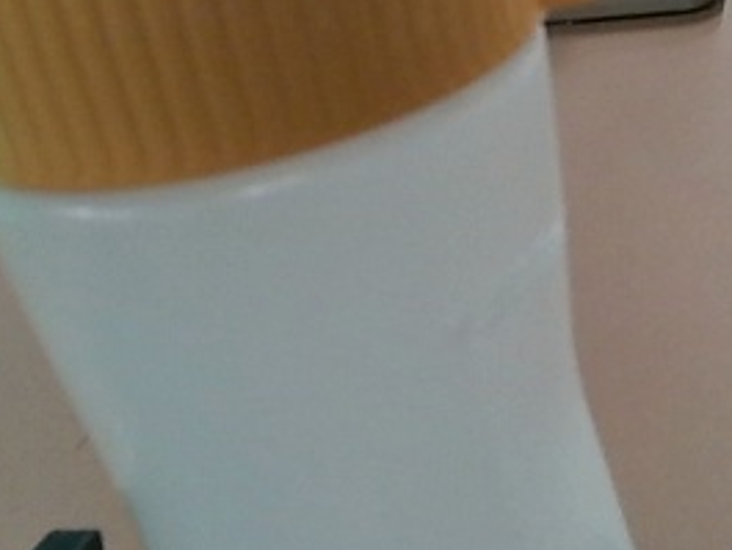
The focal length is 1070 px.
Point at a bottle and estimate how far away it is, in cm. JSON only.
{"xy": [230, 56], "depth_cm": 6.9}
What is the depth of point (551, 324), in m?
0.097
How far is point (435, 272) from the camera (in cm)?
8.3
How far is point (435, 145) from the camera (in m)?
0.079
